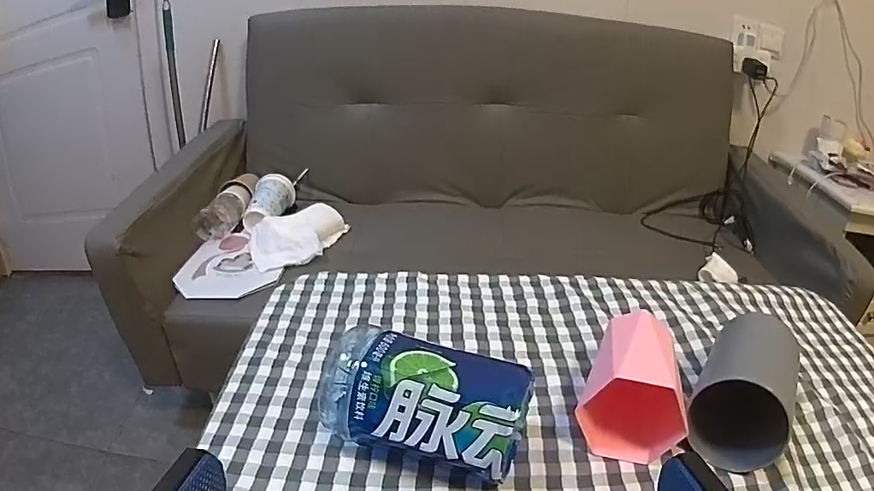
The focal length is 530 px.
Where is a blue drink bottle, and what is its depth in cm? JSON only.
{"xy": [434, 404], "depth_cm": 26.3}
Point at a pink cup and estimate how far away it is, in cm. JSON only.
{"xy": [631, 394], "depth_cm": 28.1}
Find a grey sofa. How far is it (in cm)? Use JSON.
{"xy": [485, 165], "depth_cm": 113.6}
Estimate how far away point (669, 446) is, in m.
0.285
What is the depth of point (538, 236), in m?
1.036
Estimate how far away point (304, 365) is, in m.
0.373
